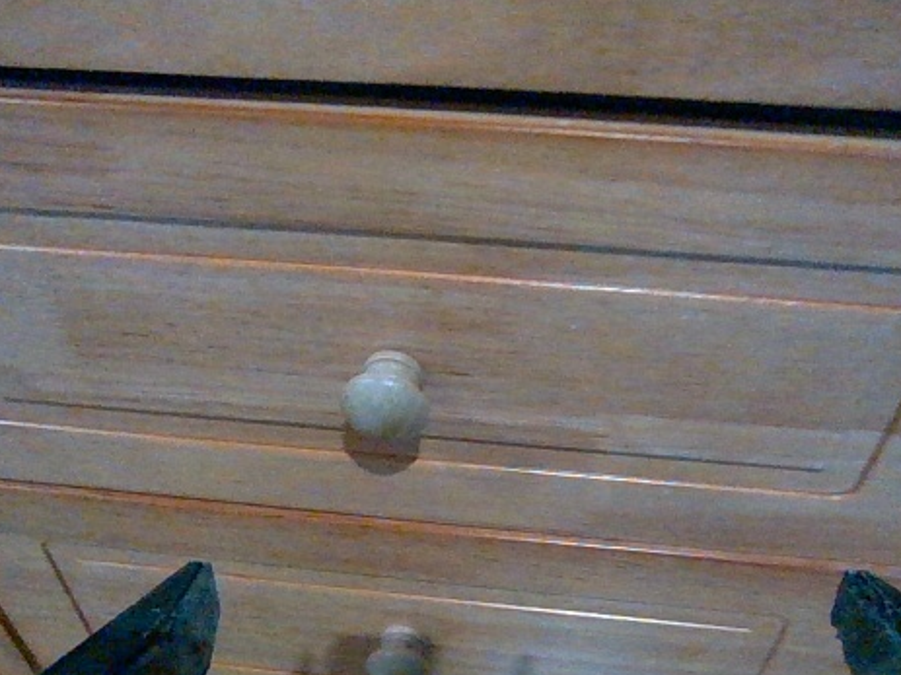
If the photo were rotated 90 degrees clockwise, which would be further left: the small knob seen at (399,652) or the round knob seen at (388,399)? the small knob
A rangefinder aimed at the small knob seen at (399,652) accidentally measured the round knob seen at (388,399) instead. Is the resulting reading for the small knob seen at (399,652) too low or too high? too low
